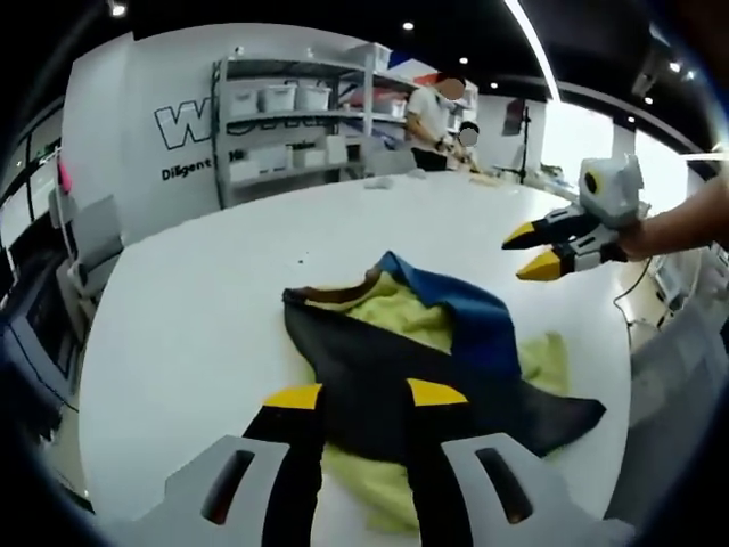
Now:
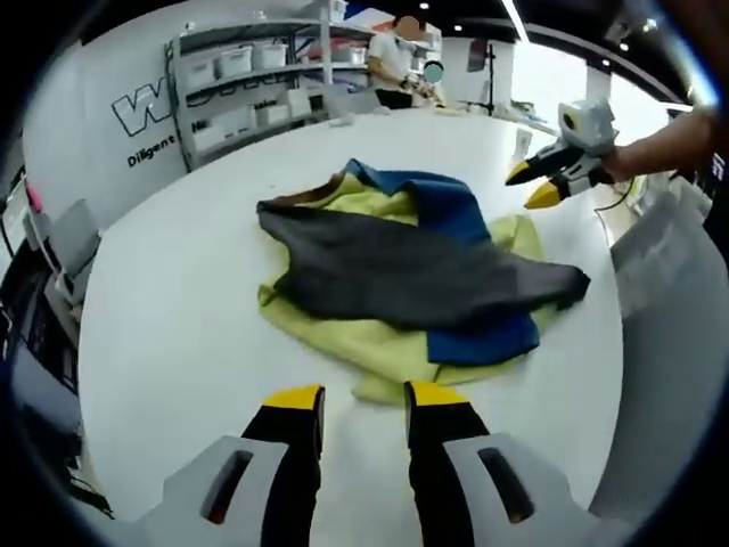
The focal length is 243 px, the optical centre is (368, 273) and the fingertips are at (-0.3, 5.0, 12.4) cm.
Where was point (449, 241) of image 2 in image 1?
[479, 375]
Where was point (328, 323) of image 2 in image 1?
[350, 458]
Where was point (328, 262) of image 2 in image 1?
[353, 388]
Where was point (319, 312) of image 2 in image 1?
[341, 444]
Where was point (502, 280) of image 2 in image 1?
[523, 425]
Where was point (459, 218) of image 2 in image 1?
[493, 347]
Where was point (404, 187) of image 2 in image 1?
[442, 304]
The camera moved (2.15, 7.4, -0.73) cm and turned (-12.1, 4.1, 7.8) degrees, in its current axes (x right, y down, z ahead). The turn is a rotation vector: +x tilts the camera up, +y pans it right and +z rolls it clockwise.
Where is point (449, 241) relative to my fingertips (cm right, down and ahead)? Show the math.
In image 1: (479, 375)
Lens distortion: too large to triangulate
Estimated depth ≈ 23.5 cm
Right of the camera ≈ 8.2 cm
Down from the camera ≈ -3.2 cm
From the fingertips = (right, down, depth) − fingertips = (8.2, -3.2, 23.5) − (-0.3, 5.0, 12.4) = (8.5, -8.2, 11.1) cm
Between the fingers? no
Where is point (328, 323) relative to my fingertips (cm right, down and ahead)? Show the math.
In image 1: (350, 458)
Lens distortion: too large to triangulate
Estimated depth ≈ 18.1 cm
Right of the camera = (x − centre x) × depth / focal length = (328 − 368) × 18.1 / 243 = -3.0 cm
Down from the camera = (y − centre y) × depth / focal length = (323 − 273) × 18.1 / 243 = 3.7 cm
From the fingertips = (right, down, depth) − fingertips = (-3.0, 3.7, 18.1) − (-0.3, 5.0, 12.4) = (-2.7, -1.3, 5.7) cm
Between the fingers? no
